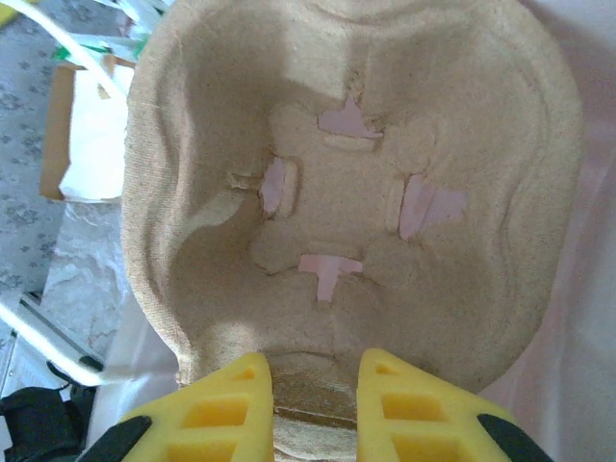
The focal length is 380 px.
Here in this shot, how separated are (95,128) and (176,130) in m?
0.56

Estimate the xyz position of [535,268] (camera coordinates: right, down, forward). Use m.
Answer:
(0.049, 0.008, 0.081)

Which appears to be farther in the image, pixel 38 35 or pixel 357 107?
pixel 38 35

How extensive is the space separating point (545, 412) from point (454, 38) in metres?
0.25

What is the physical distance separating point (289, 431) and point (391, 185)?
77 millimetres

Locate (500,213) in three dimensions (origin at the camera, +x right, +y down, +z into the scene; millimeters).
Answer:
(43, -4, 85)

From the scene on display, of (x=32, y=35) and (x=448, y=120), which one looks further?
(x=32, y=35)

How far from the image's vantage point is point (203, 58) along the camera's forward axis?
0.09 metres

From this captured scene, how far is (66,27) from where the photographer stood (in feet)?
1.96

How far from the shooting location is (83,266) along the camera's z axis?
0.58 m

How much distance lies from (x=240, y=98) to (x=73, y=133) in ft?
1.97

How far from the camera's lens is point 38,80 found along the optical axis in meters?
0.59

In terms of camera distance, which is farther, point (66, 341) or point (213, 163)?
point (66, 341)

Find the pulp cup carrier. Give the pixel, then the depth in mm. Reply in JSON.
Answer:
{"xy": [346, 192], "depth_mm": 124}

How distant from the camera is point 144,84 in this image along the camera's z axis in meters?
0.09

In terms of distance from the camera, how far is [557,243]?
0.260 ft

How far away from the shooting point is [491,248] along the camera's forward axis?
86 mm

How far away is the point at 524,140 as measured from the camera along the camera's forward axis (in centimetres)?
8.1
